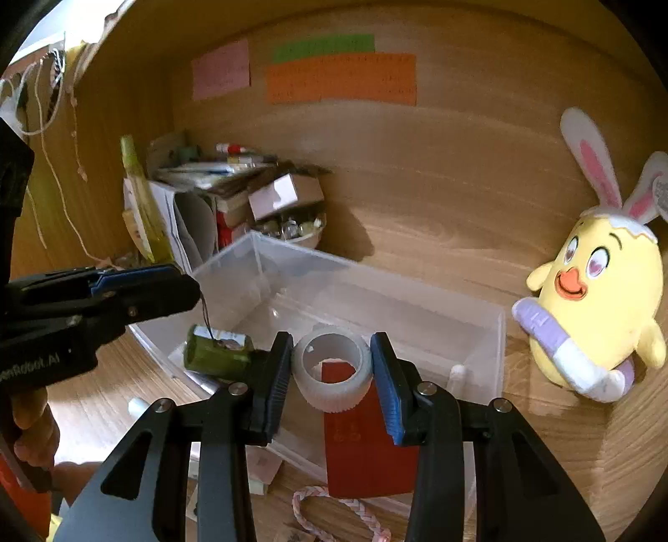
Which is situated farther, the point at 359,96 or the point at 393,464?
the point at 359,96

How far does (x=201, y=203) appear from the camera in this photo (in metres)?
0.290

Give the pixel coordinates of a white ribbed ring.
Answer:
[335,370]

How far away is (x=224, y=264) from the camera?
239mm

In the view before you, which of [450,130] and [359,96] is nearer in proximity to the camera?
[450,130]

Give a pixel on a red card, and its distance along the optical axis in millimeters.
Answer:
[368,451], 105 millimeters

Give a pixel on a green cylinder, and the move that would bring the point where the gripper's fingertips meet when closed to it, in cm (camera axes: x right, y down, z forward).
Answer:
(218, 355), offset (-8.7, 2.4, 5.1)

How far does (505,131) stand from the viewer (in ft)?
0.633

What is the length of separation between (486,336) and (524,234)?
15.4cm

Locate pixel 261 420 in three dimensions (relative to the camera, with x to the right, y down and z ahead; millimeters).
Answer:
(-21, 44, 69)

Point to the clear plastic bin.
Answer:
[481, 334]

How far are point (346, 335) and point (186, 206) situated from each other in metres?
0.264

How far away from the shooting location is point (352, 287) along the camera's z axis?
234 mm

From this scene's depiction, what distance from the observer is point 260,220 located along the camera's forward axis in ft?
1.065

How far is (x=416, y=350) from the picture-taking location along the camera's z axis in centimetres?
23.4

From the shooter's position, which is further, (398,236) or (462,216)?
(398,236)

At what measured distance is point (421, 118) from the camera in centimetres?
23.4

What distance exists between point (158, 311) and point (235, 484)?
3.46 inches

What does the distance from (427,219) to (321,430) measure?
0.262m

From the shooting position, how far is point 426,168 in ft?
0.868

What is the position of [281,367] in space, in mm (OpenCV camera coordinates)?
(-19, 35, 95)
